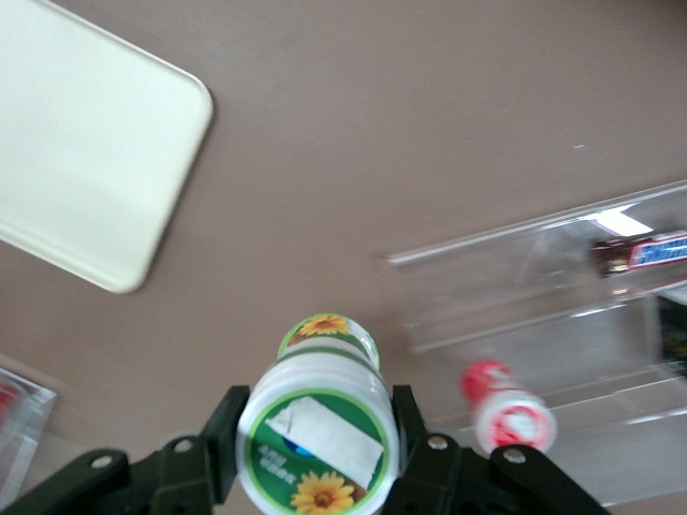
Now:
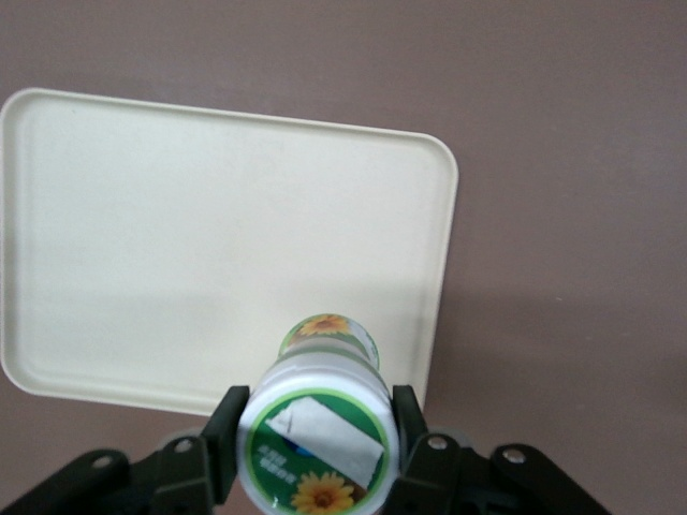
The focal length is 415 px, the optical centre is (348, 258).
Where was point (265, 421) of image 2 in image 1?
moved
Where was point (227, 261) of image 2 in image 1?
[30, 119]
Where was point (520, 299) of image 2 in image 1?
[236, 224]
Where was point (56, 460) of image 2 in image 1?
out of view
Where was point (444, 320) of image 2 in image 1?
[178, 221]
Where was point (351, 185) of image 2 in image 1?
[137, 95]
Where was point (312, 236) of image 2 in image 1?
[99, 124]
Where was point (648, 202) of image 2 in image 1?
[346, 185]
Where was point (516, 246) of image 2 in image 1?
[244, 184]
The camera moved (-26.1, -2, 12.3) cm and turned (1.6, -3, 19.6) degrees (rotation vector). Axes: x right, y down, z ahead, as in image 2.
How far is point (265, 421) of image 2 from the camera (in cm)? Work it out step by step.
Match in image 1: it moved, so can't triangulate
Depth ≈ 12.6 cm
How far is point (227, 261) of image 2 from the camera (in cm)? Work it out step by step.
Match in image 1: (30, 119)
Lens distortion: small
Corrected for the turn = (30, 119) rotated by (-1.6, 3, -19.6) degrees = (40, 242)
Disparity in x = 40 - 227 = -187 px
Pixels from centre = 40 - 348 = -308 px
Depth = (focal length * move right - pixels from centre * move ahead) / disparity = (415 * (-26.1) - (-308) * 12.3) / (-187) = (-10831.5 - (-3788.4)) / (-187) = -7043.1 / (-187) = 37.7 cm
